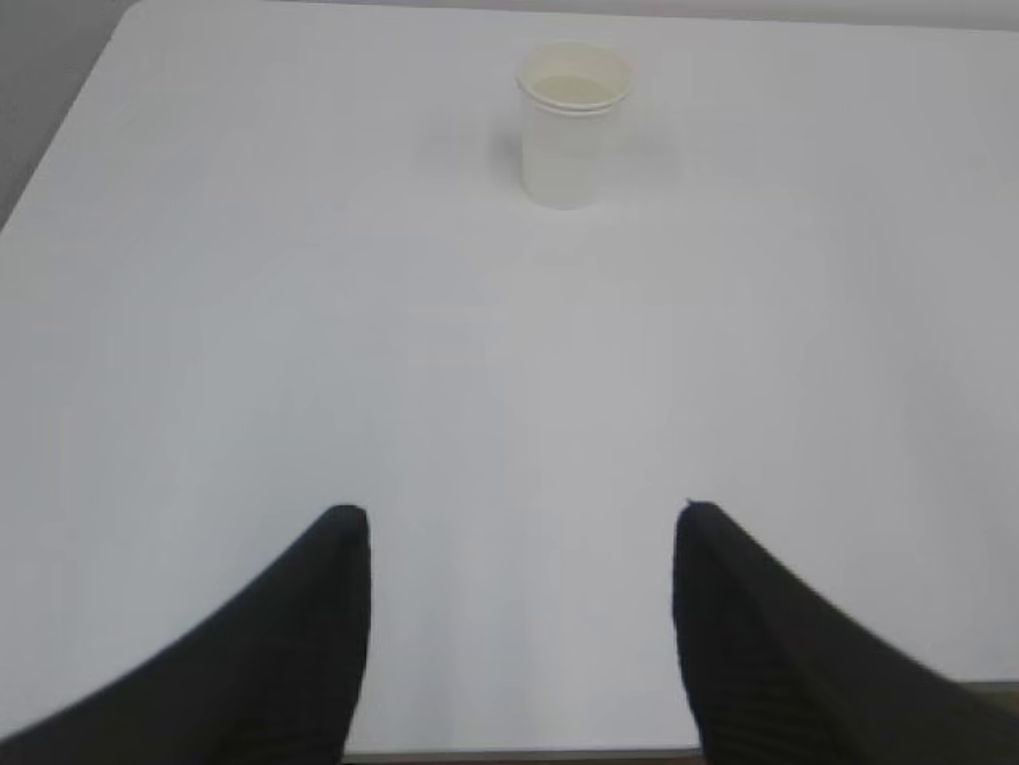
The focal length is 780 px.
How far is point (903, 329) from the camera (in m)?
0.477
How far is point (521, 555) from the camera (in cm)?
37.4
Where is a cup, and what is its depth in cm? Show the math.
Pixel: (575, 83)
Opposite edges: (573, 42), (573, 207)
Size in pixels = 207 - 42 = 165 px
Real size ~ 10.4 cm
Distance = focal length * real size / size in pixels = 780 * 10.4 / 165 = 49.2 cm
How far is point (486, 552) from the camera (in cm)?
37.5
